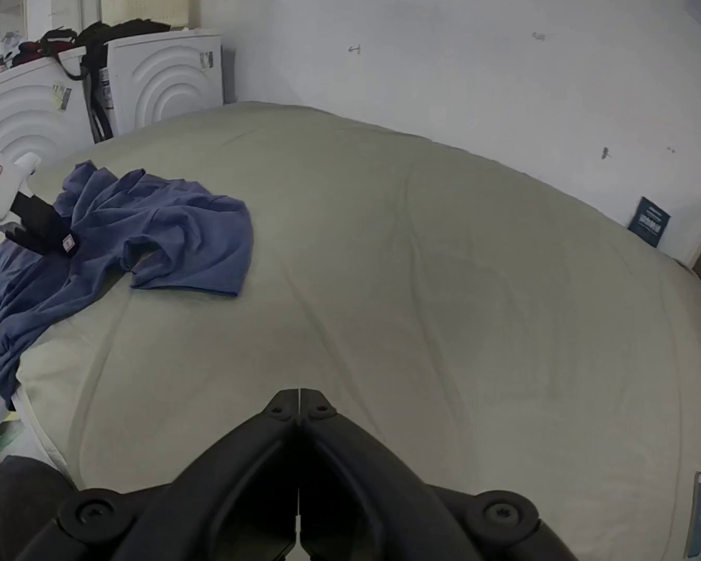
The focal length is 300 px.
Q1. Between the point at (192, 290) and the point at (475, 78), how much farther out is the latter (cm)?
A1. 51.9 cm

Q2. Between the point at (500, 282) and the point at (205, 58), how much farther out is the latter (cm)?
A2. 53.4 cm

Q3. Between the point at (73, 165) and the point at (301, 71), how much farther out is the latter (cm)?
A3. 55.3 cm

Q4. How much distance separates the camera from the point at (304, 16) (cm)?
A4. 88.0 cm

